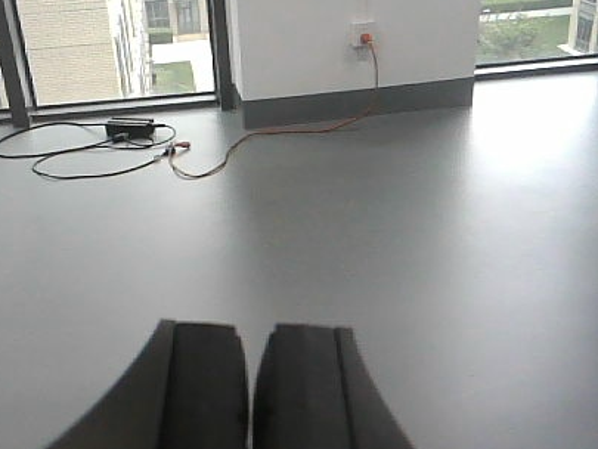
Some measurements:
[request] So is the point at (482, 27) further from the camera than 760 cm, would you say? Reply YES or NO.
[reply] NO.
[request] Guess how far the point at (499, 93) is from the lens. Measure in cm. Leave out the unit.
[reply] 300.6
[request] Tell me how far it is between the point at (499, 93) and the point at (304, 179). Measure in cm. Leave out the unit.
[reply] 107.8
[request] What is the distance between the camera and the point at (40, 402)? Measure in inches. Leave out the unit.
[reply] 57.0
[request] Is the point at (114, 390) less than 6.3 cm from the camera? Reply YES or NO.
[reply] NO.
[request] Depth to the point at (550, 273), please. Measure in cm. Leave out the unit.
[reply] 181.4
